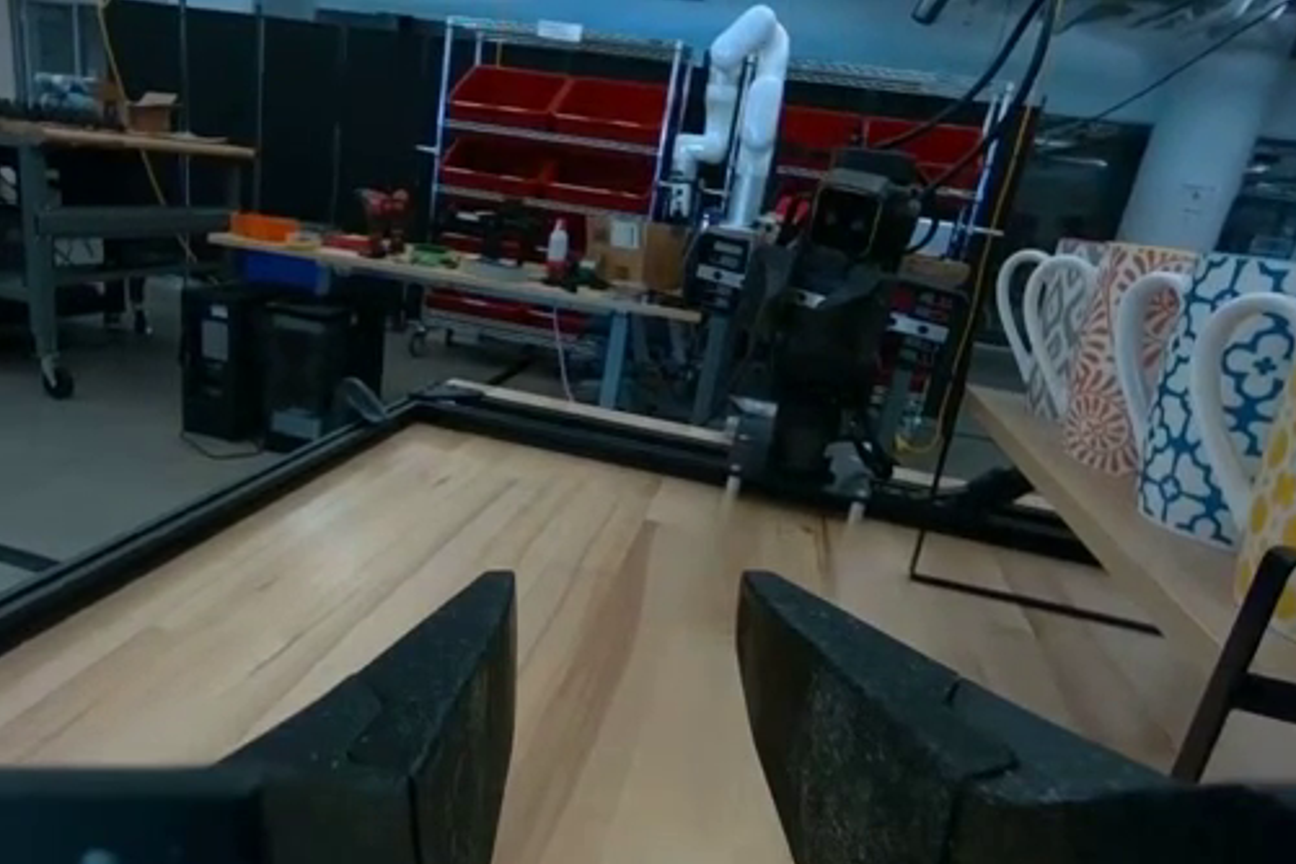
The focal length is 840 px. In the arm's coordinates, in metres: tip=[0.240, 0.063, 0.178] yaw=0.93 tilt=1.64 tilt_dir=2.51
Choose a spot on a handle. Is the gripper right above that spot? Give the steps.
Handle: pixel (1292, 309)
Spot straight below the gripper: below the picture
Gap right in the picture ≈ 0.215 m
Gap up in the picture ≈ 0.170 m
Picture right, in the arm's axes = (cos(yaw), sin(yaw)) = (cos(0.93), sin(0.93)) = (0.598, 0.802)
Picture up, in the arm's axes = (-sin(yaw), cos(yaw)) = (-0.802, 0.598)
Move = gap right × picture right + gap up × picture up = 0.215 × (0.598, 0.802) + 0.170 × (-0.802, 0.598) = (-0.008, 0.274) m
Goal = tip + move = (0.240, 0.063) + (-0.008, 0.274) = (0.232, 0.337) m
Distance to move = √((-0.008)² + 0.274²) = 0.274 m
Lined up (within 0.02 m)? 0.274 ≥ 0.02, so no
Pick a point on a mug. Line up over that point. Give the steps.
Mug: pixel (1183, 500)
Spot straight below the gripper: below the picture
Gap right in the picture ≈ 0.239 m
Gap up in the picture ≈ 0.215 m
Picture right, in the arm's axes = (cos(yaw), sin(yaw)) = (cos(0.93), sin(0.93)) = (0.598, 0.802)
Picture up, in the arm's axes = (-sin(yaw), cos(yaw)) = (-0.802, 0.598)
Move = gap right × picture right + gap up × picture up = 0.239 × (0.598, 0.802) + 0.215 × (-0.802, 0.598) = (-0.030, 0.320) m
Goal = tip + move = (0.240, 0.063) + (-0.030, 0.320) = (0.210, 0.383) m
Distance to move = √((-0.030)² + 0.320²) = 0.321 m
Lined up to begin with (within 0.02 m)? 0.321 ≥ 0.02, so no
